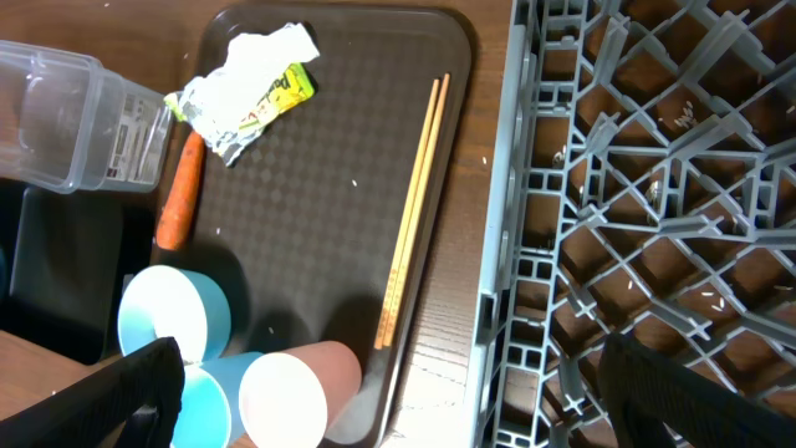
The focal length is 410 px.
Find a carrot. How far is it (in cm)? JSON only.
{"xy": [180, 203], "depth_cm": 42.3}
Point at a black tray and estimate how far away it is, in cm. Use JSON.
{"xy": [296, 230], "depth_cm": 39.5}
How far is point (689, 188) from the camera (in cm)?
27.5
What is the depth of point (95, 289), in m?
0.494
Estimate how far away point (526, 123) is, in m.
0.274
